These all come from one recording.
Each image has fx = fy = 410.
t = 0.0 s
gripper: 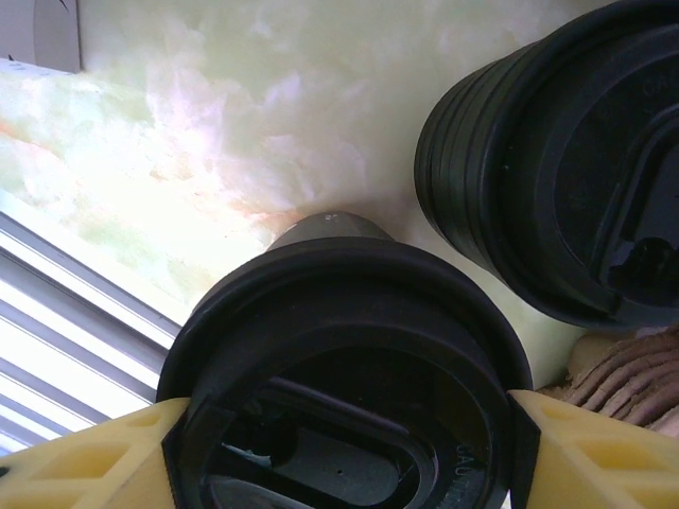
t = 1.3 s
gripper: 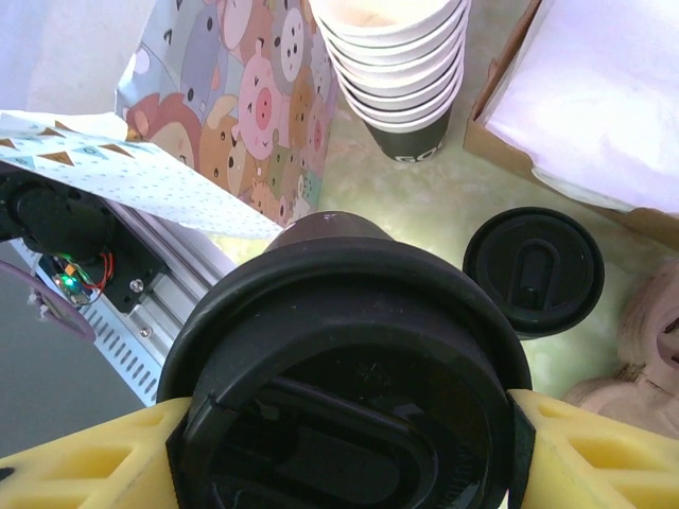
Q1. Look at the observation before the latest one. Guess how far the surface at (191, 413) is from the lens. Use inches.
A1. 3

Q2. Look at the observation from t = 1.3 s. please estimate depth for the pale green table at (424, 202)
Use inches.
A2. 15

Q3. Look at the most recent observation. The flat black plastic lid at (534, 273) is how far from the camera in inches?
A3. 10

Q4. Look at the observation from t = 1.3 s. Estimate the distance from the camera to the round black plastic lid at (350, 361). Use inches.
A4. 3

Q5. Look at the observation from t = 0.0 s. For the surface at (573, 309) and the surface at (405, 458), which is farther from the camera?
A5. surface at (573, 309)

